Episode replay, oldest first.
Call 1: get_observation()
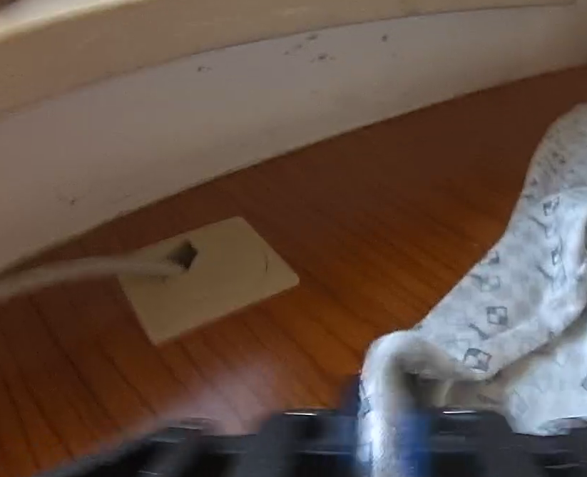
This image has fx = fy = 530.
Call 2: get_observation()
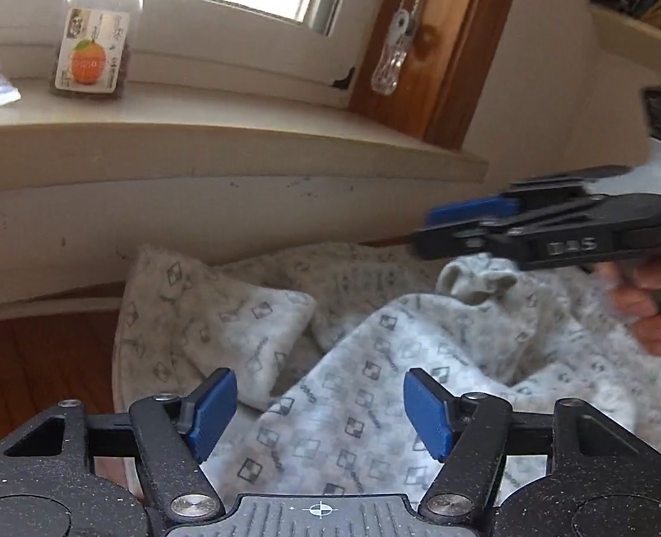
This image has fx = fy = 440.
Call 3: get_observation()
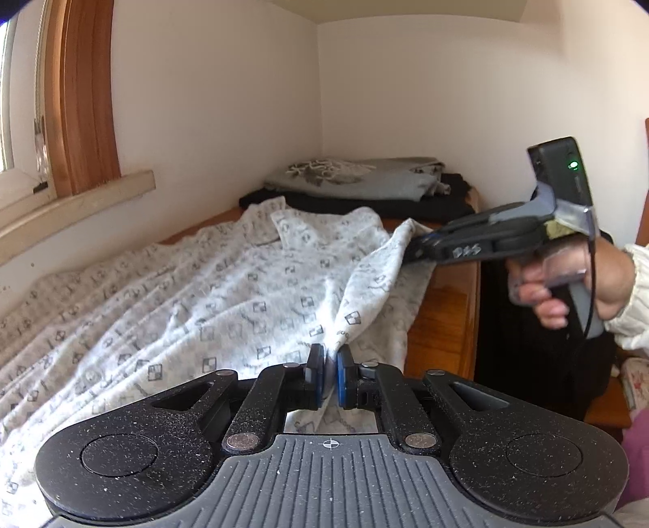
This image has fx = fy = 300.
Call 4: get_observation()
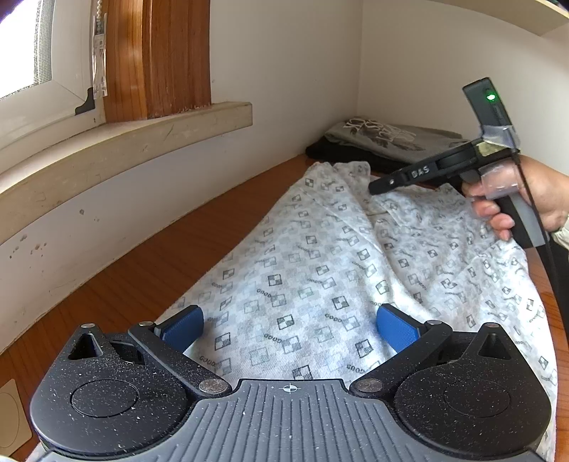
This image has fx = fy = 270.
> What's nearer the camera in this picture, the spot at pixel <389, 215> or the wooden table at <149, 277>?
The wooden table at <149, 277>
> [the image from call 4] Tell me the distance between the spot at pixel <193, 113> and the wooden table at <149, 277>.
14.6 cm
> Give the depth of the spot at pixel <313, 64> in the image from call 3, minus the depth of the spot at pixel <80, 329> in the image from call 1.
46.0 cm
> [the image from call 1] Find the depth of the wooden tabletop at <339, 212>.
26.7 cm
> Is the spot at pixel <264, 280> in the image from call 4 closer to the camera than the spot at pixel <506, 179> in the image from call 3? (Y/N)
Y
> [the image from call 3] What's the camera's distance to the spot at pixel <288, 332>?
20.2 cm
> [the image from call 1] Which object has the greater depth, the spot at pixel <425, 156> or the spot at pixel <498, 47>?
The spot at pixel <498, 47>
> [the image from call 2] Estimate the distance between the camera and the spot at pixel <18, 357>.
17.3 cm
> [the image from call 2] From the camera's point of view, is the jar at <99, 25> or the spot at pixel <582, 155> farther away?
The spot at pixel <582, 155>
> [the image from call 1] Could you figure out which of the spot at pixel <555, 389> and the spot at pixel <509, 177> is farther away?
The spot at pixel <509, 177>
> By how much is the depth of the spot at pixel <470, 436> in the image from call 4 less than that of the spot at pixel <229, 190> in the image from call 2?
25.2 cm
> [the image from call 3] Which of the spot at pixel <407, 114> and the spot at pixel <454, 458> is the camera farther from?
The spot at pixel <407, 114>
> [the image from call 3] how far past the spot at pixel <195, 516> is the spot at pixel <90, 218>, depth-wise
25.4 cm
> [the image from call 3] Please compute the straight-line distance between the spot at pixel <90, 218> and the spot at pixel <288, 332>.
31.1 cm
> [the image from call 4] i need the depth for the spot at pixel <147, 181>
21.7 cm
